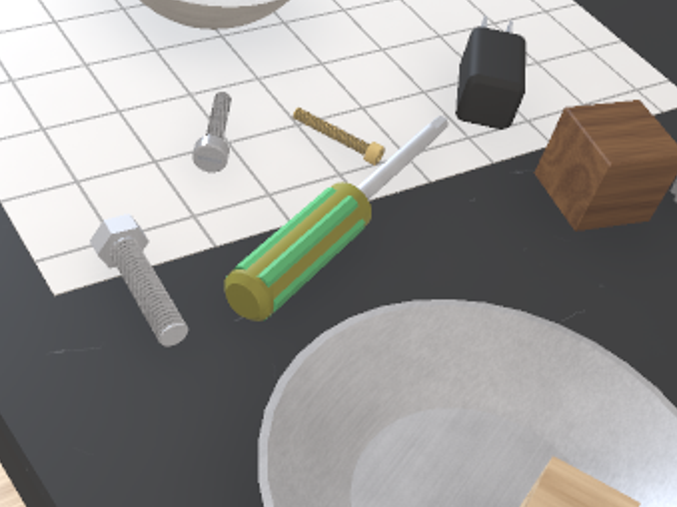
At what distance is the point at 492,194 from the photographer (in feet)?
1.572

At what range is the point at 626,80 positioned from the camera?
56.4 centimetres

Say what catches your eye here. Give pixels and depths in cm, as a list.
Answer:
- screwdriver (314, 236): 40.3 cm
- plate (442, 484): 35.7 cm
- bolt (342, 136): 47.6 cm

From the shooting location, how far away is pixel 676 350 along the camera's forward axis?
1.419 feet

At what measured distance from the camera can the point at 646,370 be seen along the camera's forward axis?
0.421m

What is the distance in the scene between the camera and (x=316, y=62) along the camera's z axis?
52.3 centimetres

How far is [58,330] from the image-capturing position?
0.374m

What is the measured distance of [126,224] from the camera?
0.392 m
